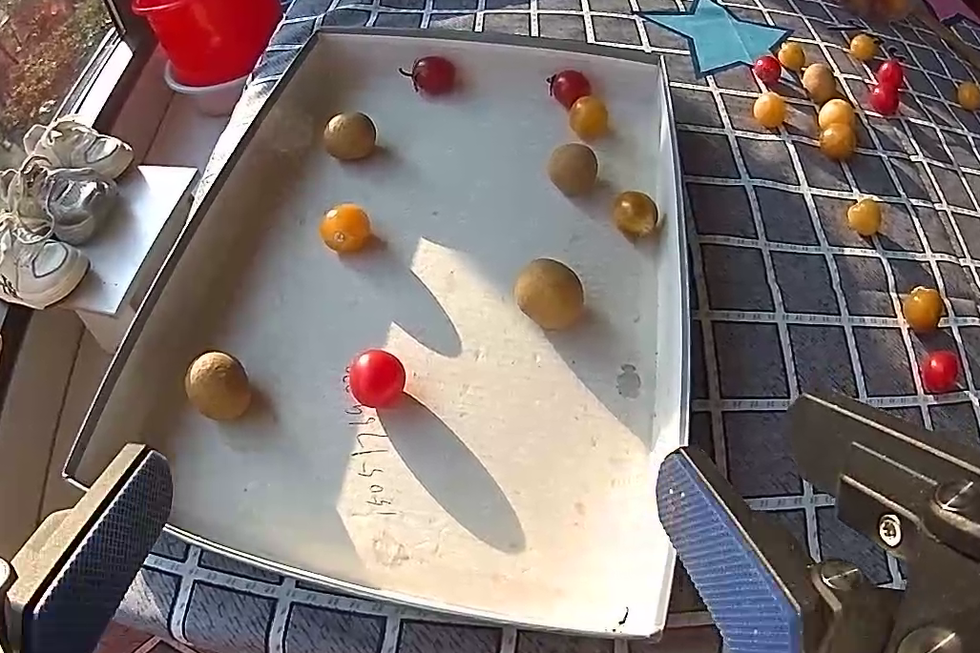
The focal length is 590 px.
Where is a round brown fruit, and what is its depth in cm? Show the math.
Location: (547, 288)
Opposite edges: (523, 271), (579, 318)
Apparent size = √((579 - 523)² + (318 - 271)²) = 73 px
Real size ≈ 2.9 cm
Depth = focal length · real size / apparent size = 590 · 2.9 / 73 = 23.4 cm
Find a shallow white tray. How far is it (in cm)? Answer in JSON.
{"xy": [499, 495], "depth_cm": 19.9}
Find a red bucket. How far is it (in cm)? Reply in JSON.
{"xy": [213, 22], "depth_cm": 108.5}
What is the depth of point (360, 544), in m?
0.192
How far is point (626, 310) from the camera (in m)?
0.238
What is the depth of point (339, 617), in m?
0.179
